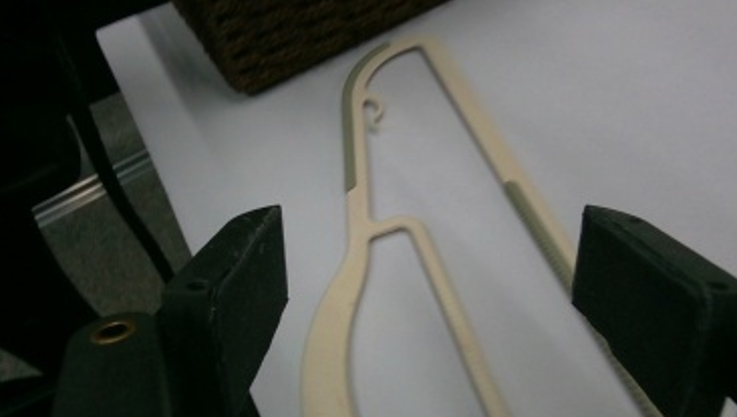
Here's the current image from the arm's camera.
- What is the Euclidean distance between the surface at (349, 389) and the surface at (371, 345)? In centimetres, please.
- Approximately 1.9 centimetres.
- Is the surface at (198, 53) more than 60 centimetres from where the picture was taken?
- no
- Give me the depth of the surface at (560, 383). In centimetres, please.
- 15.6 centimetres or so.
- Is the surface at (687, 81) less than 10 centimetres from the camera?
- no
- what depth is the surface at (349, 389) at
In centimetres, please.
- About 16.8 centimetres from the camera.
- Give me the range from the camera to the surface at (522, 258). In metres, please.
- Its depth is about 0.188 metres.
